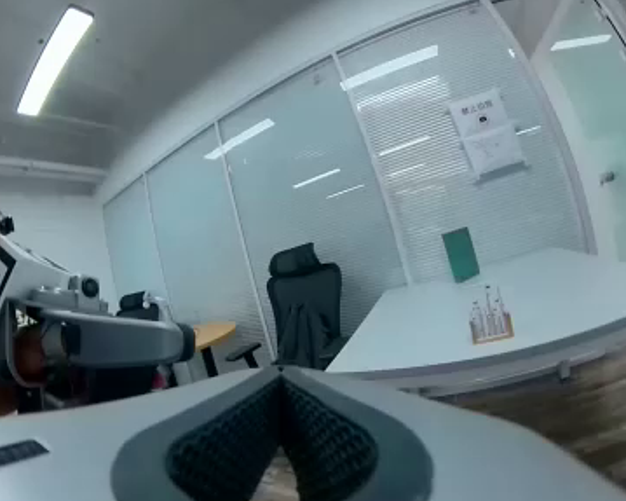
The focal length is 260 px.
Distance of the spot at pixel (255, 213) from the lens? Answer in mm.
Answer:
Its depth is about 1974 millimeters.
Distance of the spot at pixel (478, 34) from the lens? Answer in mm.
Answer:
Its depth is about 1261 millimeters.
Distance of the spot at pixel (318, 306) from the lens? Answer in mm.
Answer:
Its depth is about 1526 millimeters.
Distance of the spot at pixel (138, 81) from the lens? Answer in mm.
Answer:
Its depth is about 2368 millimeters.
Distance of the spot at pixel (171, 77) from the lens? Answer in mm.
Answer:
Its depth is about 2243 millimeters.
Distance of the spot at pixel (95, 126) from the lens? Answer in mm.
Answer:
Its depth is about 2271 millimeters.
